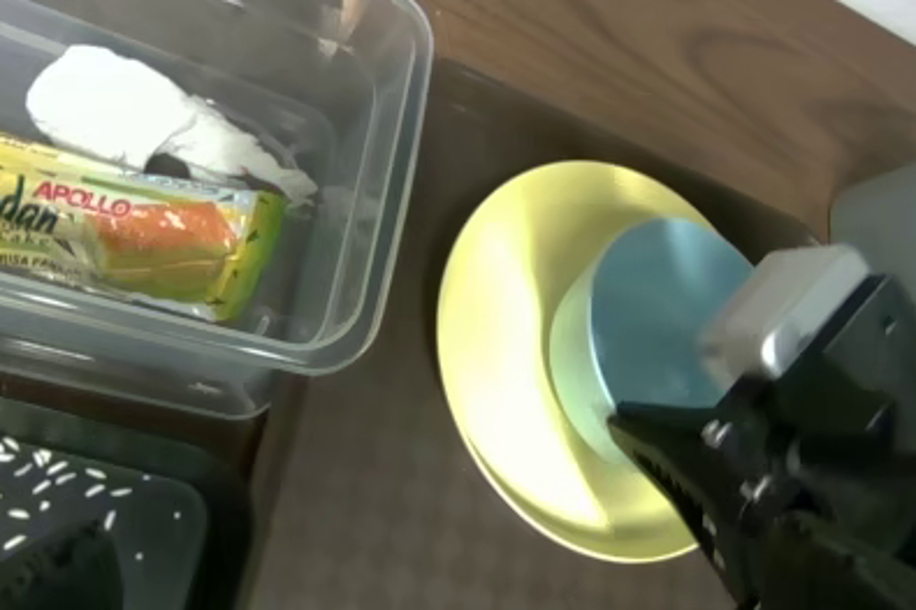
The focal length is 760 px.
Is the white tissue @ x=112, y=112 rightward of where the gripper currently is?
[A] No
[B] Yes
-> A
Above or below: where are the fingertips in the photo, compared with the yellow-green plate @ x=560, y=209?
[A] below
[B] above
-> A
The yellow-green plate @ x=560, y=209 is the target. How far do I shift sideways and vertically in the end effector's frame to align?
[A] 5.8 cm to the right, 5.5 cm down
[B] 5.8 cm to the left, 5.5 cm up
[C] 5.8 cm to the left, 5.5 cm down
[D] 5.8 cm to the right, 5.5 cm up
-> A
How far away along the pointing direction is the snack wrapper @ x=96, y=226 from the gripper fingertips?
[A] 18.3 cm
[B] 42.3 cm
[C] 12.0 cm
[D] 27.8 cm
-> A
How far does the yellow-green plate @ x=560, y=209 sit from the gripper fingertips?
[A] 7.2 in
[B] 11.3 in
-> B
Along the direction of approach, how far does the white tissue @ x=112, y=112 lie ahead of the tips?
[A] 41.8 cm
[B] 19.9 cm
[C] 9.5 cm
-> B
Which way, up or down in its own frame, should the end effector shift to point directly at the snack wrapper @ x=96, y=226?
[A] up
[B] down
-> B
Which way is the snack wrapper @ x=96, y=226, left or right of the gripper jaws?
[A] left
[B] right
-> A
